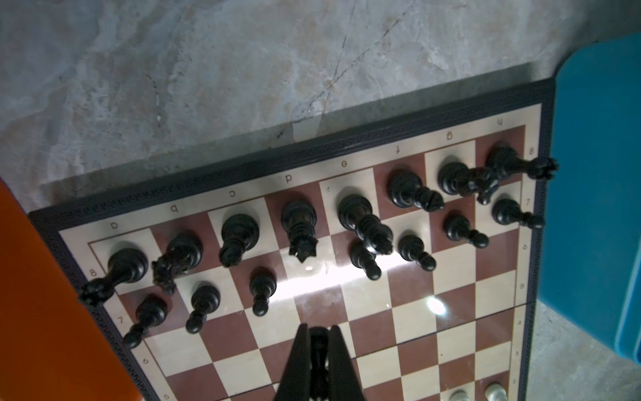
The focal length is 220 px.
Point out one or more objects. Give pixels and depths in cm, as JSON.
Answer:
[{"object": "glossy black pawn", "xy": [318, 347], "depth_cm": 8.0}, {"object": "brown-and-cream checked board", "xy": [409, 333], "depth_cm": 16.3}]

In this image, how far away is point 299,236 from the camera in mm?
92

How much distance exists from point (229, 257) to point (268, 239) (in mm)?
35

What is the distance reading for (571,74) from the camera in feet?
0.431

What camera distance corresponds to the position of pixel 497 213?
0.462 ft

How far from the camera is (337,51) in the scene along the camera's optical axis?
123mm

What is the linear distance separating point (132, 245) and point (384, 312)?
15.7 cm

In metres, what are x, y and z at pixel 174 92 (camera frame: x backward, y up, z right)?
(-0.118, 0.055, -0.074)

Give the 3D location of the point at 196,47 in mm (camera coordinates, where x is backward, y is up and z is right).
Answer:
(-114, 75, -61)

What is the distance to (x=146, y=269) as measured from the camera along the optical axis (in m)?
0.122

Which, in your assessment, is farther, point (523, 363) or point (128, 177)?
point (523, 363)

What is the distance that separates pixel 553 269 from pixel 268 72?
234 mm

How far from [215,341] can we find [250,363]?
0.095 feet

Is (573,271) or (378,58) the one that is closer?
(378,58)

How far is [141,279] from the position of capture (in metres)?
0.126

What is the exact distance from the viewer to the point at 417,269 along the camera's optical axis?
149mm

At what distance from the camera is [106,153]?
121mm

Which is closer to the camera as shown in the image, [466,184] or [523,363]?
[466,184]
